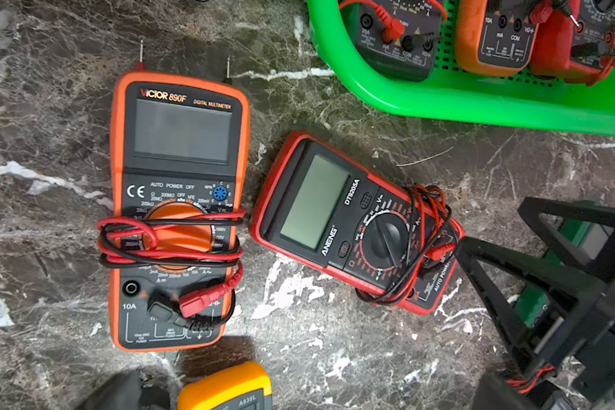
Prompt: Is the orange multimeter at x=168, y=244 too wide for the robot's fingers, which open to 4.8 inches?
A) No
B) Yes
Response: A

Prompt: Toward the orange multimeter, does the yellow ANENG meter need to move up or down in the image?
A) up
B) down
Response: A

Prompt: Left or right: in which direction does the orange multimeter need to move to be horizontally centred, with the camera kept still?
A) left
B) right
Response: B

